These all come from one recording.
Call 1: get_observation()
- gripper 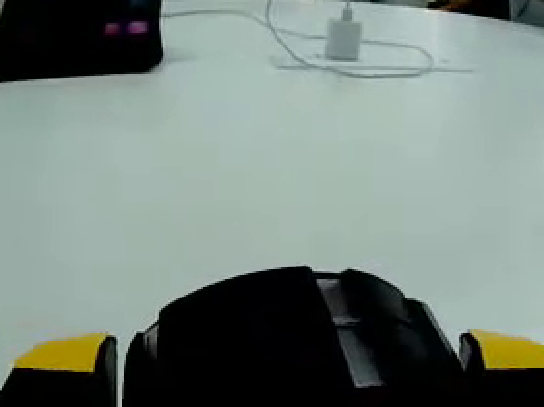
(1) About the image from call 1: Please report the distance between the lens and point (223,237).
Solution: It's about 0.228 metres away.
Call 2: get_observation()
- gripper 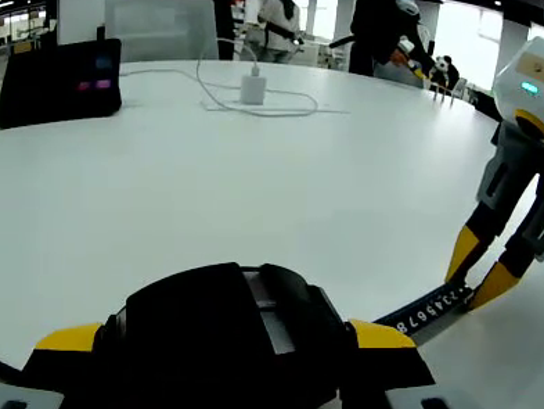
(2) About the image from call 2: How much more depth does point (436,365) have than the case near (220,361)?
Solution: Something like 0.083 metres.
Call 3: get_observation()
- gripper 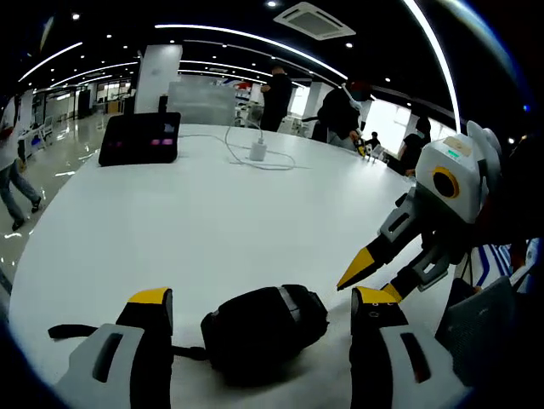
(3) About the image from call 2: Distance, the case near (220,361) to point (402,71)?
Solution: Best guess: 1.627 metres.
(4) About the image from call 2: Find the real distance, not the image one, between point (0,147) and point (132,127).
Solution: ~0.210 metres
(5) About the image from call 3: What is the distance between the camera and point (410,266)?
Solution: Around 0.117 metres.
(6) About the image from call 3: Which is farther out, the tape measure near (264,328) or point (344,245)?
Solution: point (344,245)
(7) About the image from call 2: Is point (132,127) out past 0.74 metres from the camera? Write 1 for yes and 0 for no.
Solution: 0
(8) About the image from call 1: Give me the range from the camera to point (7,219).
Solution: I'd estimate 0.222 metres.
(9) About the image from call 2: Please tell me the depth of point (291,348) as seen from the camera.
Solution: It's roughly 0.069 metres from the lens.
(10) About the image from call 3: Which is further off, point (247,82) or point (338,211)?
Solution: Point (247,82) is further away.
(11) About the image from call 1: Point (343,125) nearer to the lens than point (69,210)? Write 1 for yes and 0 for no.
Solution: 0
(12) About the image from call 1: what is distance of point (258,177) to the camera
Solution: Maybe 0.279 metres.
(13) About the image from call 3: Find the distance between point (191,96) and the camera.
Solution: 0.897 metres from the camera.
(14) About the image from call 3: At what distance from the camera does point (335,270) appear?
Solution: That's 0.238 metres.
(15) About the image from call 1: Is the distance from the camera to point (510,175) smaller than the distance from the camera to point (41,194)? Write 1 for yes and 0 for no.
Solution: 0
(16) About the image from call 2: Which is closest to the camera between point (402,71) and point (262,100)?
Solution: Point (262,100) is closer.
